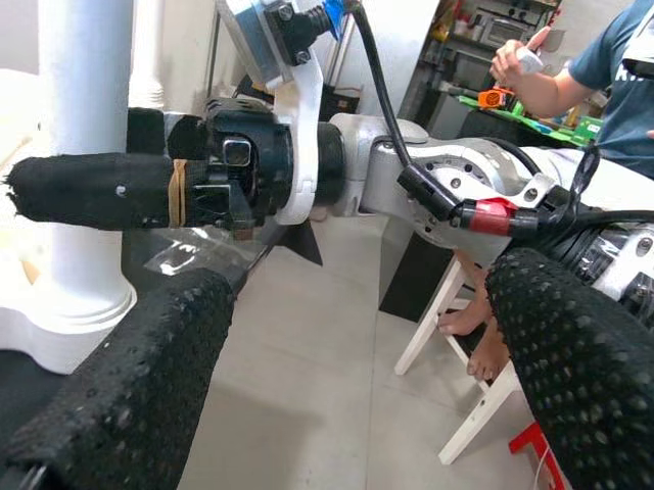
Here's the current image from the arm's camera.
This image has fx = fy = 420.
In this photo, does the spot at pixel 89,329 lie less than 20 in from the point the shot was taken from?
yes
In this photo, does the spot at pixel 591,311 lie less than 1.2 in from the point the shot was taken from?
no
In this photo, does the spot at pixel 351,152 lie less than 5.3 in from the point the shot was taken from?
no
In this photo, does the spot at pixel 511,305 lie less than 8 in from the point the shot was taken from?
yes
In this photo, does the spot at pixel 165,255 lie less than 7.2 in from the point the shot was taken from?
no
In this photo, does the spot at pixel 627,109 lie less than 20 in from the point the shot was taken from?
no
